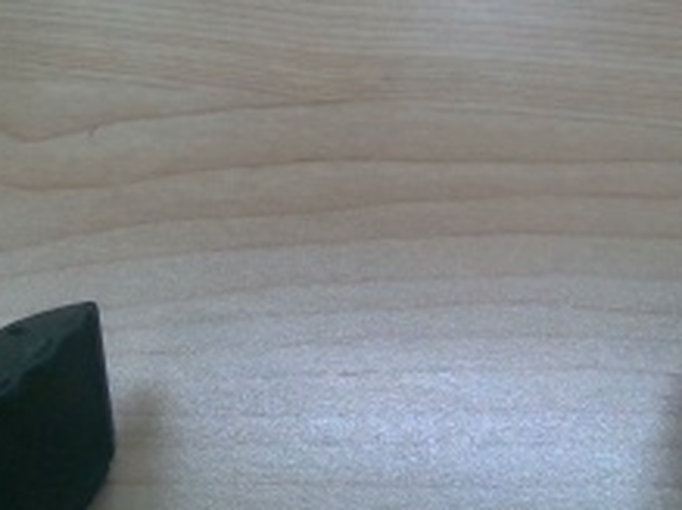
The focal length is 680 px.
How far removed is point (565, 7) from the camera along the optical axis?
141mm

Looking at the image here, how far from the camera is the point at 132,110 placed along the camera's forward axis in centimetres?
13.1

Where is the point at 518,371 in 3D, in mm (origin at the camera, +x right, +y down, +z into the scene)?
(27, 18, 103)

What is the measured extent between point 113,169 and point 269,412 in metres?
0.054

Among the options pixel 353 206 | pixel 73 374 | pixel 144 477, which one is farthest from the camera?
pixel 353 206

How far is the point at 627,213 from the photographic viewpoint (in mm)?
116

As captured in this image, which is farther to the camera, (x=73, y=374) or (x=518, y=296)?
(x=518, y=296)

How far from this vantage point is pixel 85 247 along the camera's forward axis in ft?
0.381

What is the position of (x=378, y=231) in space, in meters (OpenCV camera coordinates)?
(0.006, -0.004, 0.116)

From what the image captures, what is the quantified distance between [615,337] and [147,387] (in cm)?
7.3

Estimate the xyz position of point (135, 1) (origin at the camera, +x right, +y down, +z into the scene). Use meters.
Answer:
(-0.043, -0.053, 0.145)

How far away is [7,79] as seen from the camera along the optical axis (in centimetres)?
13.6

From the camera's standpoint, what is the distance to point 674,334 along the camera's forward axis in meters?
0.105

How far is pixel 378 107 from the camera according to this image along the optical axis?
12.9 cm

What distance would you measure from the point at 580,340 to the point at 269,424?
0.165ft

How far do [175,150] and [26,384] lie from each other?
65 mm

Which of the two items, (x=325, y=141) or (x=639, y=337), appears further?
(x=325, y=141)

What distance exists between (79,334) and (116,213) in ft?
0.146

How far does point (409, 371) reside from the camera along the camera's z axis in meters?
0.104

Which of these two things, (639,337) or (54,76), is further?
(54,76)

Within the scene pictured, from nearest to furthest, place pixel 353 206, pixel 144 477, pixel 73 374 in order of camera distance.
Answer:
pixel 73 374 < pixel 144 477 < pixel 353 206

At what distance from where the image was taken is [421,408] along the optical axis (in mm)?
101

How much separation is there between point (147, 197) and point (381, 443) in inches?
2.33
